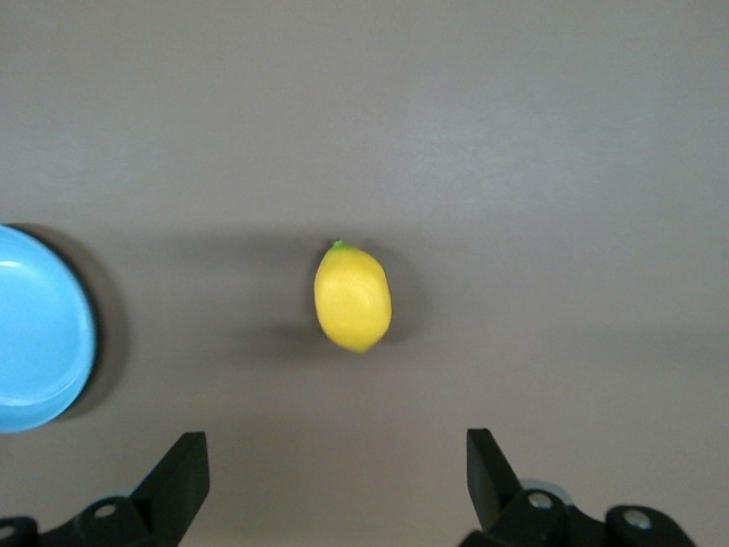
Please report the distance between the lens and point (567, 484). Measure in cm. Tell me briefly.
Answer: Measured from the camera, point (567, 484) is 40 centimetres away.
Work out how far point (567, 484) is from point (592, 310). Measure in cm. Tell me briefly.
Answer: The distance separating point (567, 484) and point (592, 310) is roughly 17 centimetres.
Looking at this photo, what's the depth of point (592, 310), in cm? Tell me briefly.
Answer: The depth of point (592, 310) is 38 centimetres.
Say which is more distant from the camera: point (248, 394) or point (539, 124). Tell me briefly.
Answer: From the camera's viewpoint, the farther of point (248, 394) and point (539, 124) is point (248, 394).
